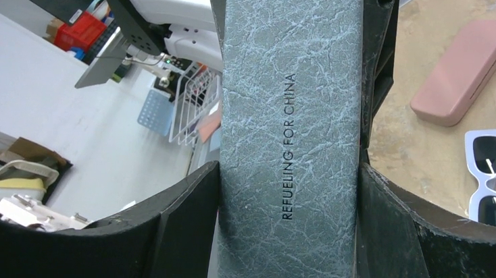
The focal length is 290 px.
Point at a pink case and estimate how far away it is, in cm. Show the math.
Position in the image: (484, 40)
Edge pixels: (443, 55), (485, 84)
Size in the image = √((485 − 443)² + (84 − 55)²) = 51 px
Real size ≈ 7.3 cm
Distance = focal length × real size ÷ size in the image = 290 × 7.3 ÷ 51 = 41.5 cm
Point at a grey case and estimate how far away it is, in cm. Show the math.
Position in the image: (294, 43)
Edge pixels: (222, 128), (359, 132)
Size in the image = √((359 − 222)² + (132 − 128)²) = 137 px
Real size ≈ 6.1 cm
Distance = focal length × real size ÷ size in the image = 290 × 6.1 ÷ 137 = 12.9 cm
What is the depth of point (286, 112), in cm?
12.8
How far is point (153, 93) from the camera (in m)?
2.746
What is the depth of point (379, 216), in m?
0.103
